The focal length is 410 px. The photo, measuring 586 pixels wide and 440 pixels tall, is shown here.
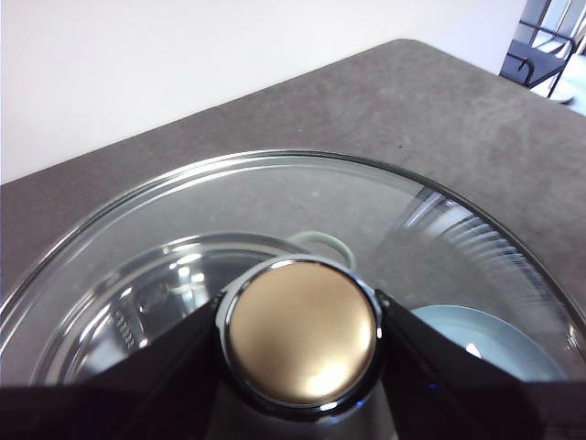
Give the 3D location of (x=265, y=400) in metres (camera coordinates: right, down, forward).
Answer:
(-0.007, 0.039, 0.090)

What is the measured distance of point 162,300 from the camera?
0.182m

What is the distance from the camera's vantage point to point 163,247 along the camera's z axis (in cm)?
19.1

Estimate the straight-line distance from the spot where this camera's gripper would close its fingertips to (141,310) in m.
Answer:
0.082

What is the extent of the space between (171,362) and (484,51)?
1.544m

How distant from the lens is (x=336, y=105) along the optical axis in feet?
2.585

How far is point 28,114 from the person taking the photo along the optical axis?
57.8cm

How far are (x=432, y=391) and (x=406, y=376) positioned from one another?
0.043ft

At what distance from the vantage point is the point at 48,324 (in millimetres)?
166

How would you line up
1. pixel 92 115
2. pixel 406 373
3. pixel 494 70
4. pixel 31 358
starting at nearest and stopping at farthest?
pixel 406 373, pixel 31 358, pixel 92 115, pixel 494 70

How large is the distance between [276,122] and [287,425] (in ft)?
2.263

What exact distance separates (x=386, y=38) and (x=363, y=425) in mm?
999

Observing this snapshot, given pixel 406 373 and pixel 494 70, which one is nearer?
pixel 406 373

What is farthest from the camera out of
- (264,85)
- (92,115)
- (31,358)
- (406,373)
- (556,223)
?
(264,85)

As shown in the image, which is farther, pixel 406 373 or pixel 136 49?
pixel 136 49

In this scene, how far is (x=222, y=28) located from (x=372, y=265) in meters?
0.472

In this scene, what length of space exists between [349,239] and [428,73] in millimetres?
543

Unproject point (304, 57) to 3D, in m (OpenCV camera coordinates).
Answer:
(0.010, -0.336, 0.858)

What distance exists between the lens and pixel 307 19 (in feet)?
2.641

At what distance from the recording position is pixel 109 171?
24.91 inches

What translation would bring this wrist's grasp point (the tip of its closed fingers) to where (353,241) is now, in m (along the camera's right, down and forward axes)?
(0.068, 0.000, 0.389)

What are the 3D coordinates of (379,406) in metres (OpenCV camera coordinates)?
(0.029, 0.067, 0.151)

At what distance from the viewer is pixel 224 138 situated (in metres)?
0.702

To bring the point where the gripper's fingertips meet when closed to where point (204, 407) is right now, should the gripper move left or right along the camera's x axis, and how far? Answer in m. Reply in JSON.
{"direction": "left", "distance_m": 0.024}

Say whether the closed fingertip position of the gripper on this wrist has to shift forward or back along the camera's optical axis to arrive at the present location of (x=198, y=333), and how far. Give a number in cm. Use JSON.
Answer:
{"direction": "back", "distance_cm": 3.2}

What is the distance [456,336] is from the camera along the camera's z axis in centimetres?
43.8

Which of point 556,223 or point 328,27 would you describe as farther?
point 328,27
